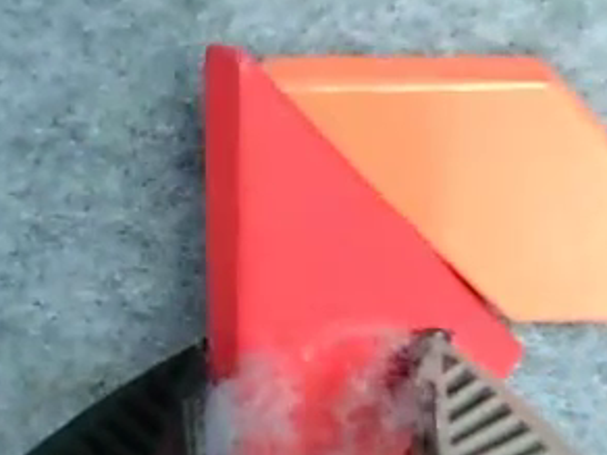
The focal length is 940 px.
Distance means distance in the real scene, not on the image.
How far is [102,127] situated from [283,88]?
0.072 feet

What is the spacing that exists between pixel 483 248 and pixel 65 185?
0.049 metres

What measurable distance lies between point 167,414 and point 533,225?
1.88 inches

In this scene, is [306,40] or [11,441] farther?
[11,441]

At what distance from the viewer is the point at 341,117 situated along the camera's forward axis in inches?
3.95

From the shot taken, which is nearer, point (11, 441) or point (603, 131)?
point (603, 131)

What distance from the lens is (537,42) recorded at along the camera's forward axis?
0.099 metres

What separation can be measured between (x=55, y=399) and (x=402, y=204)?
5.7 cm

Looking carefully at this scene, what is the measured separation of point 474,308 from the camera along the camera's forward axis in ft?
0.379

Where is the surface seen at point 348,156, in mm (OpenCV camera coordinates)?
(5, -8, 102)

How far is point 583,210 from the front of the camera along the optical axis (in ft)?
0.350

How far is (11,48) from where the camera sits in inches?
3.94

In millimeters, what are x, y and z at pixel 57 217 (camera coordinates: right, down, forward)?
(-30, -1, 112)

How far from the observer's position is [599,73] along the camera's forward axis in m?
0.101

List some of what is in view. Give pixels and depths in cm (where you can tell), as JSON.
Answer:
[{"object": "red triangle", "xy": [294, 219]}, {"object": "orange parallelogram", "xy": [499, 190], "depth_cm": 10.6}]

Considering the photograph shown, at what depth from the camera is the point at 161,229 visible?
0.113 m

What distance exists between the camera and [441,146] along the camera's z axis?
0.338 feet
